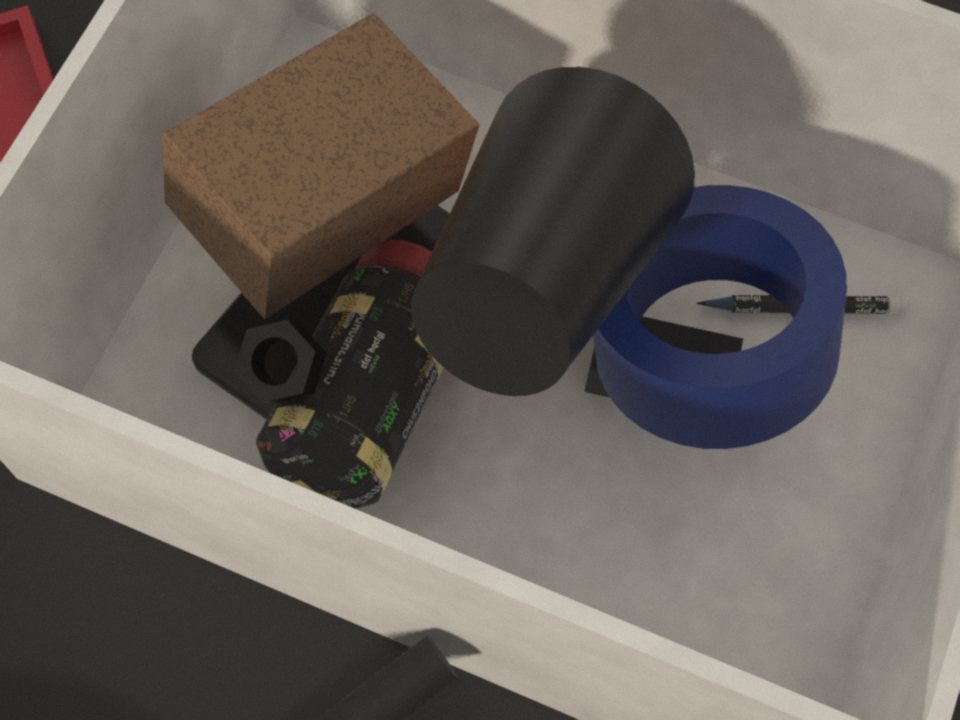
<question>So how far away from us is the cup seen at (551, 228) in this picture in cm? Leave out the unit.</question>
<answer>51.4</answer>
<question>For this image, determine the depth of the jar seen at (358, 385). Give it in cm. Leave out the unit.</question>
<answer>62.1</answer>
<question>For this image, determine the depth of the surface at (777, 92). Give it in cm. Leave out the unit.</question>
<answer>67.3</answer>
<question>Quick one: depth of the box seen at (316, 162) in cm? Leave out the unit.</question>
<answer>61.3</answer>
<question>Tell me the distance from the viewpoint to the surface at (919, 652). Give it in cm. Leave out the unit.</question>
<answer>52.5</answer>
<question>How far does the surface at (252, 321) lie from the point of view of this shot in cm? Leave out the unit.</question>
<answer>70.4</answer>
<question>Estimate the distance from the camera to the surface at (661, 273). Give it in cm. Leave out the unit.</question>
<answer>65.2</answer>
